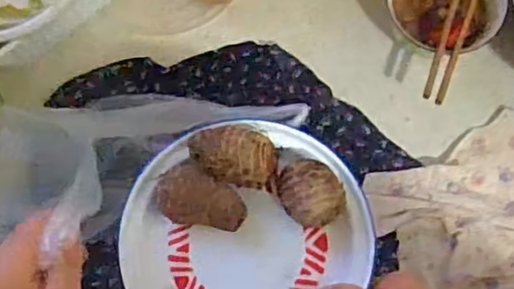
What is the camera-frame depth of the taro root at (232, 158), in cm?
40.8
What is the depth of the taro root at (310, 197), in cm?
40.4
